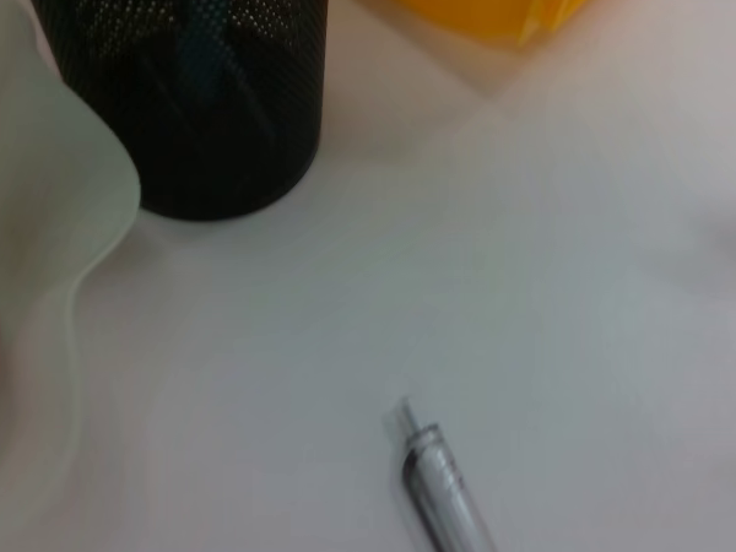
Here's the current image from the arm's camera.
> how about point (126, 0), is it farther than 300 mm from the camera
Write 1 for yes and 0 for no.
0
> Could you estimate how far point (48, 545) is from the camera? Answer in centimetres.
20.4 cm or so.
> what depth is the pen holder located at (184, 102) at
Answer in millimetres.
Close to 201 mm.
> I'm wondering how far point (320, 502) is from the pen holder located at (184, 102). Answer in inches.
4.7 in
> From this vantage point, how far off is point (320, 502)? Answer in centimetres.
About 21.5 cm from the camera.
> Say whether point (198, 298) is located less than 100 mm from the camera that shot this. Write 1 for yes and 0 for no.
0
